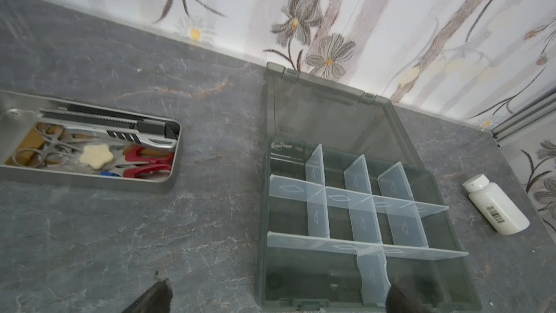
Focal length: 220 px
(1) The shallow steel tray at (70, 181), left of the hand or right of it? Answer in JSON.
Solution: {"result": "left"}
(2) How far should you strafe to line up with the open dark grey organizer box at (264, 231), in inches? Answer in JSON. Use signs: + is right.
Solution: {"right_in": -0.4}
